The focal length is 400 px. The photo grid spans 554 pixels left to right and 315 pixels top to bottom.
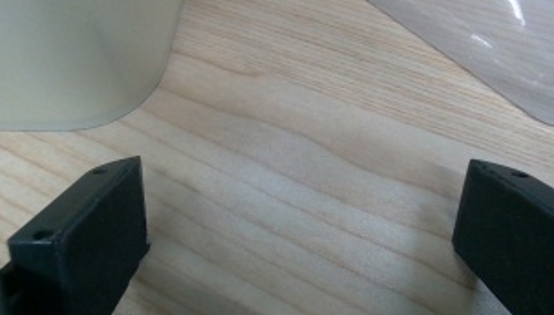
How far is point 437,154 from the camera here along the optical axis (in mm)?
117

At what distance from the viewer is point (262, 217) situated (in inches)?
4.21

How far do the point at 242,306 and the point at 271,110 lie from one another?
0.058 metres

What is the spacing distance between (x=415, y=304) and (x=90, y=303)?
7.3cm

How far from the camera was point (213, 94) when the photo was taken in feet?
0.412

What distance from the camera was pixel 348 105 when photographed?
12.5 centimetres

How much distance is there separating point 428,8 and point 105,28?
0.111 m

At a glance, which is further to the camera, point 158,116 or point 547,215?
point 158,116

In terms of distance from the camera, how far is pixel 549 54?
0.136 m

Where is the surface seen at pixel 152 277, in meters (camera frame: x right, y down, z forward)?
(-0.031, 0.030, 0.098)

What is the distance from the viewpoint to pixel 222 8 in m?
0.144

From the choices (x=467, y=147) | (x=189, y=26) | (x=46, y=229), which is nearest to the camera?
(x=46, y=229)

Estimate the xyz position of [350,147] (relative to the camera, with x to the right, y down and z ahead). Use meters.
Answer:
(0.021, -0.003, 0.118)

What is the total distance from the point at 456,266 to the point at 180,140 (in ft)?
0.271

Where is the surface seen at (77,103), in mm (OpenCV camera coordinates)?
(-56, -15, 109)

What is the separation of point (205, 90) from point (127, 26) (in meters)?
0.032

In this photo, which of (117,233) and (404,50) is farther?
(404,50)

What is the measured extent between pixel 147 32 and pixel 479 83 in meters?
0.104

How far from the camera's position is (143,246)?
0.099 meters

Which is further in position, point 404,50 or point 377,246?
point 404,50

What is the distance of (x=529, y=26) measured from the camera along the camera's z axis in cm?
14.2

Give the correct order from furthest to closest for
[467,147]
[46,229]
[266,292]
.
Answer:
[467,147] → [266,292] → [46,229]

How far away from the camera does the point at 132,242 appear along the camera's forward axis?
8.2cm
